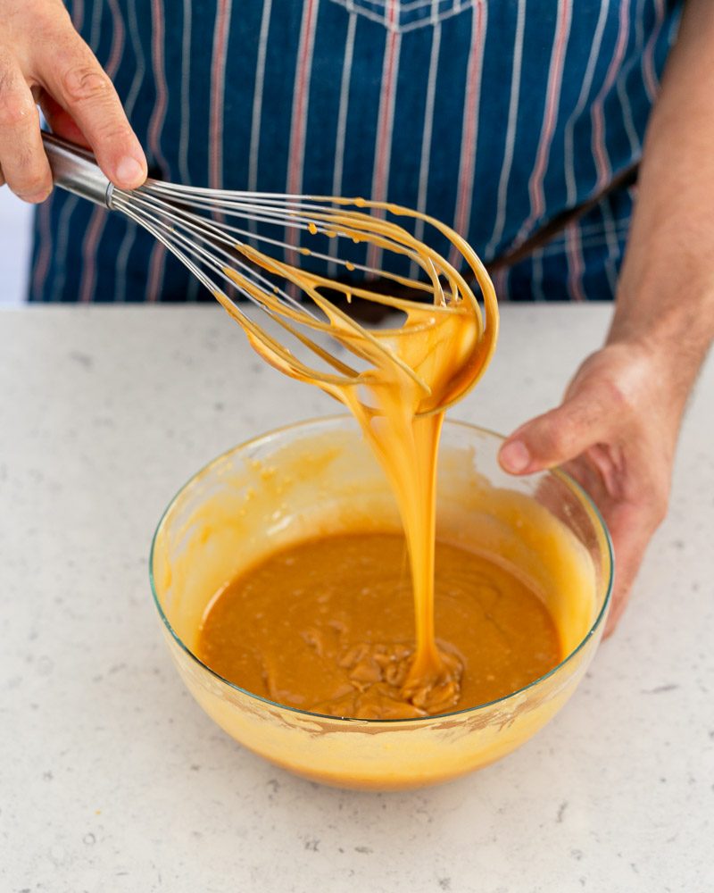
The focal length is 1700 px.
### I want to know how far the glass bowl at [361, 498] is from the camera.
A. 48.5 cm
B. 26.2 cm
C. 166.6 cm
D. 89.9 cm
D. 89.9 cm

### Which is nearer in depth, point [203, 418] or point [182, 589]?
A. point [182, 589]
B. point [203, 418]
A. point [182, 589]

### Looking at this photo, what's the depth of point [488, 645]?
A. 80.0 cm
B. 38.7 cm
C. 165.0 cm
A. 80.0 cm

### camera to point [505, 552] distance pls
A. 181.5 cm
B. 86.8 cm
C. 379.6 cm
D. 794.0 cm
B. 86.8 cm

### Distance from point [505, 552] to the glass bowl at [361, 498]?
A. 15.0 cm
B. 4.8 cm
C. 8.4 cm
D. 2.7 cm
C. 8.4 cm

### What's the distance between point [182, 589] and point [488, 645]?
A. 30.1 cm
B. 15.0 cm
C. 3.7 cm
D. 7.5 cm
B. 15.0 cm

